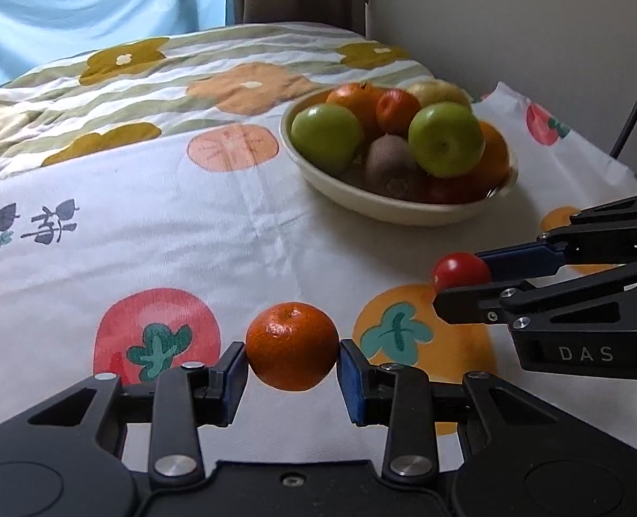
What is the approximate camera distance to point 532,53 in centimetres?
79.4

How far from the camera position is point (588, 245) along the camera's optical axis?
0.557ft

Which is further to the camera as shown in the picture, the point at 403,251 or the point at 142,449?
the point at 403,251

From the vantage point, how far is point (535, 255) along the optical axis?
187mm

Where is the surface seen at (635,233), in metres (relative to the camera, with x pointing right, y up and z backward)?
(0.153, 0.012, -0.146)

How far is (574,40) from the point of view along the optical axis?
0.667 m

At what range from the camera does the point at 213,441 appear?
0.173 meters

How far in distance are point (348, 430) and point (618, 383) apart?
0.609 feet

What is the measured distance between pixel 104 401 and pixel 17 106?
114.4 centimetres

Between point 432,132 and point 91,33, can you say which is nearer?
point 432,132

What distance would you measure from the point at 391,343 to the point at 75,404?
0.171 meters

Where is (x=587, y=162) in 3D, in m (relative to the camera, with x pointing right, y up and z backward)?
(0.272, 0.095, -0.326)

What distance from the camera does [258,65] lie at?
0.926 m

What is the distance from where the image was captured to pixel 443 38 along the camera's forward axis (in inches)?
41.51

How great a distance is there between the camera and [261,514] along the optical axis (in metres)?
0.051

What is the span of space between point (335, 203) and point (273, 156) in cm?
7.9

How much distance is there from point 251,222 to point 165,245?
0.205 feet

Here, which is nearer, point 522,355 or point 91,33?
point 522,355

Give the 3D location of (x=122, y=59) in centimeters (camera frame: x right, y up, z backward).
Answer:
(-56.4, 58.6, -96.0)

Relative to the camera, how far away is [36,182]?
0.997 ft

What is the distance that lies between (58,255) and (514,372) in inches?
12.32

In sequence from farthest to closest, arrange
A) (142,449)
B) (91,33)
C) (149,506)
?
1. (91,33)
2. (142,449)
3. (149,506)

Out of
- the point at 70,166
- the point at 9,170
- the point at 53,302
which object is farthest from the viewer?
the point at 9,170
